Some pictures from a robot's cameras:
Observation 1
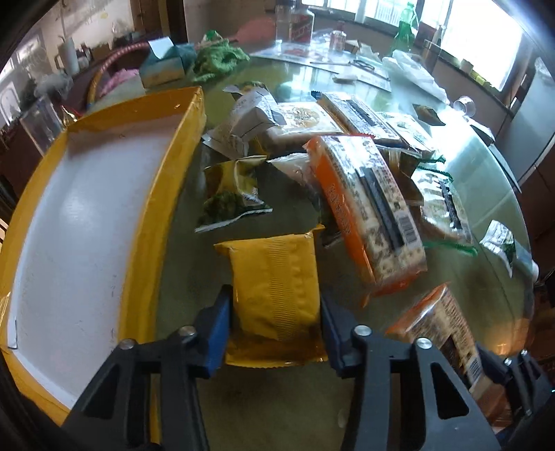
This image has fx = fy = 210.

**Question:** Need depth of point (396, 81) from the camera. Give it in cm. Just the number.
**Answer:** 36.4

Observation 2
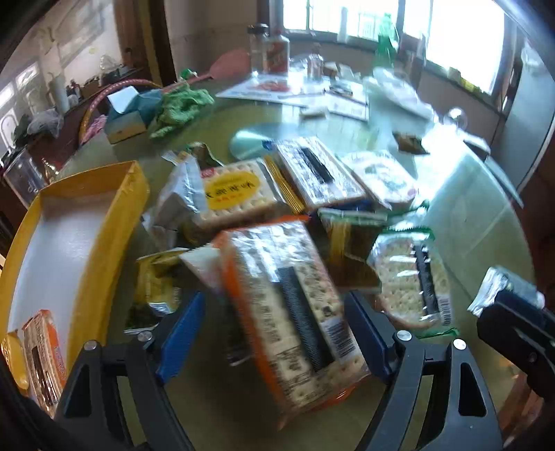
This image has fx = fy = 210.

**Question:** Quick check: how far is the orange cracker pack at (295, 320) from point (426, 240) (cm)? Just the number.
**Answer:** 13.3

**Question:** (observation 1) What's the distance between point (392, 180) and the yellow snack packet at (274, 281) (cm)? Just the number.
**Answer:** 11.0

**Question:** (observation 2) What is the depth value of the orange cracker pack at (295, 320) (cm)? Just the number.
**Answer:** 10.2

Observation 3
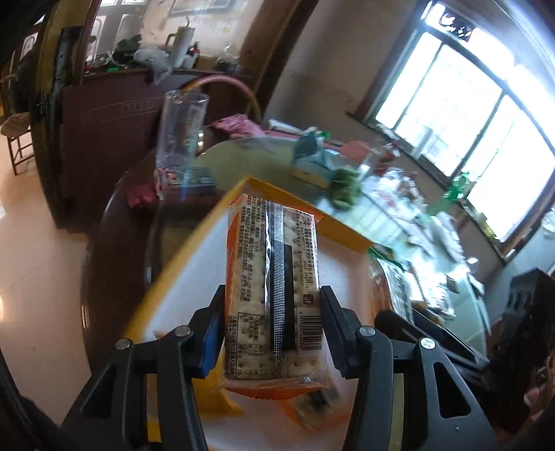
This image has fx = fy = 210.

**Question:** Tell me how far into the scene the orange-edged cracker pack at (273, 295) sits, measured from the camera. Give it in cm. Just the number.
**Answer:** 10.0

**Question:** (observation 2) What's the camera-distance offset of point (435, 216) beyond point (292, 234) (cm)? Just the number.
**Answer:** 9.6

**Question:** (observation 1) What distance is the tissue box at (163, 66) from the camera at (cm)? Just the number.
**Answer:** 24.9

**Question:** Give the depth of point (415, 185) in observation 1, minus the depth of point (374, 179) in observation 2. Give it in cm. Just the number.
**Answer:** -4.3

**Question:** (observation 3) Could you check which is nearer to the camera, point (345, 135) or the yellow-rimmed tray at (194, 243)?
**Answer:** yellow-rimmed tray at (194, 243)

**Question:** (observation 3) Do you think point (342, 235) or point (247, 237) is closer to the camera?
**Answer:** point (247, 237)

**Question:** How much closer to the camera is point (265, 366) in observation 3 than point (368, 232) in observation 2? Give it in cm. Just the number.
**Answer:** 5.4

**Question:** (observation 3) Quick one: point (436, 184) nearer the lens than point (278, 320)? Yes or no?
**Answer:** No

